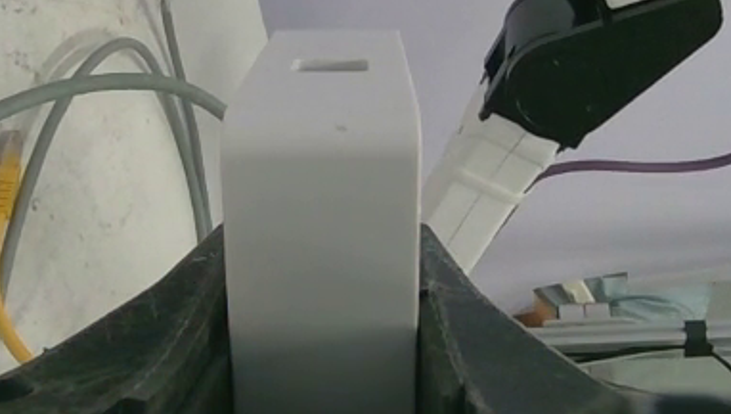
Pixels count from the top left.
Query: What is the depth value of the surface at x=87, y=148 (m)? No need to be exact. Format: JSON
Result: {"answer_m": 0.46}
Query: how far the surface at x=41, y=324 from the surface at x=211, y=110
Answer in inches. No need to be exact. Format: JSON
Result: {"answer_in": 9}
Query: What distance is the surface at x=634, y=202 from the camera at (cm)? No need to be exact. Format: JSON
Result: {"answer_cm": 92}
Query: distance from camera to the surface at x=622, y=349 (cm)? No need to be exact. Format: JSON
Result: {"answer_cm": 97}
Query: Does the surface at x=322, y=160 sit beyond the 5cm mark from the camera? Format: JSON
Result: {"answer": true}
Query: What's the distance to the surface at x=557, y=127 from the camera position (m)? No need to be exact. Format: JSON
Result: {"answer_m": 0.47}
